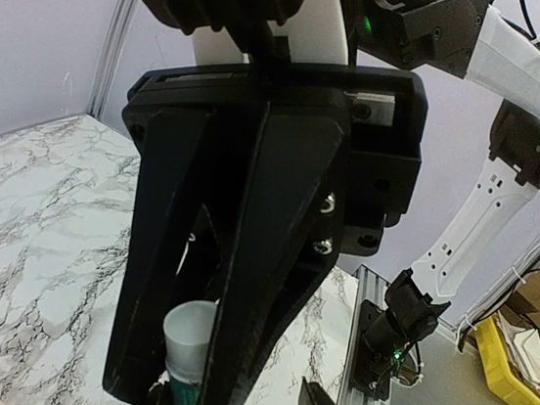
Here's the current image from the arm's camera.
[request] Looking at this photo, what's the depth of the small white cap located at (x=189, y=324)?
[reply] 0.075 metres
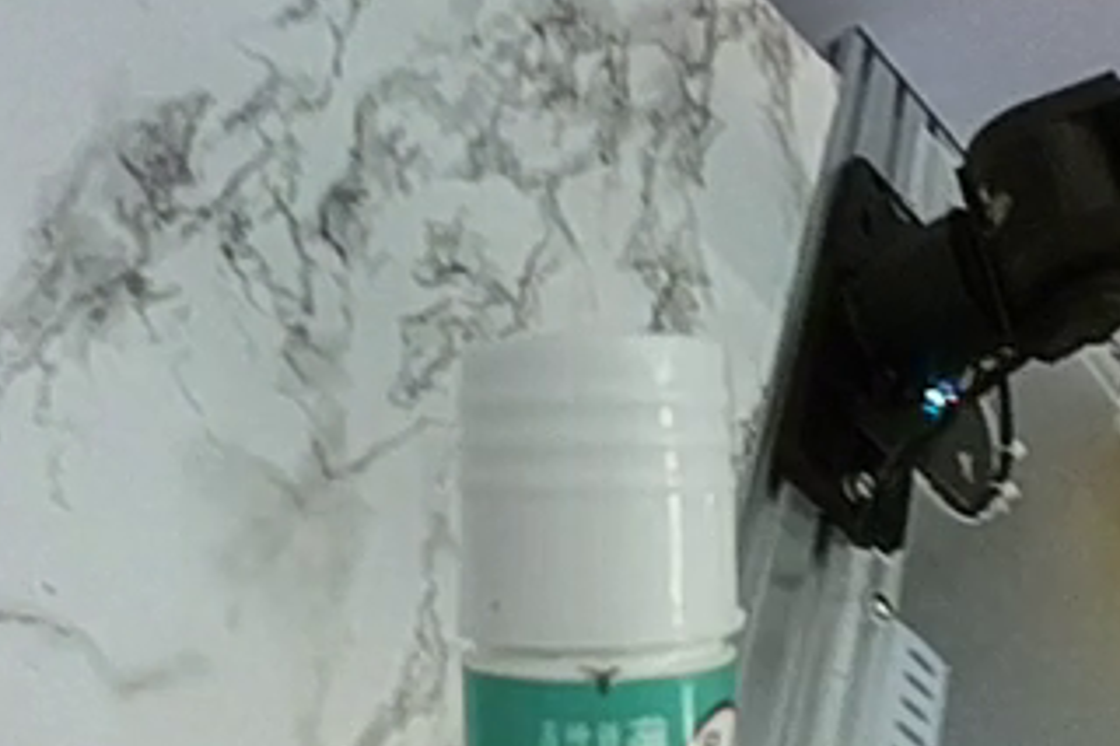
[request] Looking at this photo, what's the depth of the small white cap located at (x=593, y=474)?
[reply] 0.075 metres
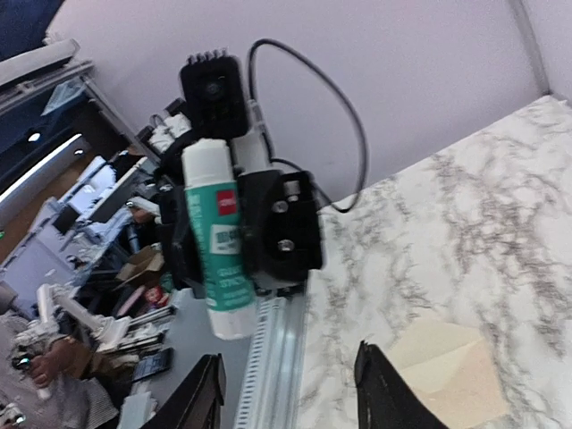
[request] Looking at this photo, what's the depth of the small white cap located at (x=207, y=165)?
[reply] 0.108 metres
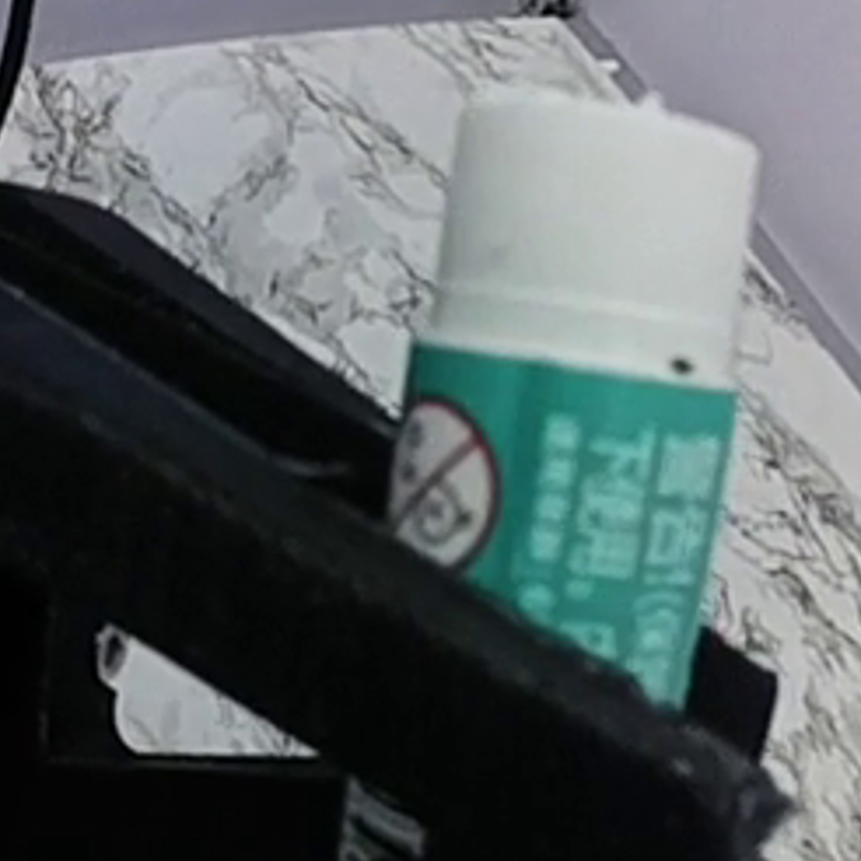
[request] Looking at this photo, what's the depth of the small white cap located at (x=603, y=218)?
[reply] 0.061 metres
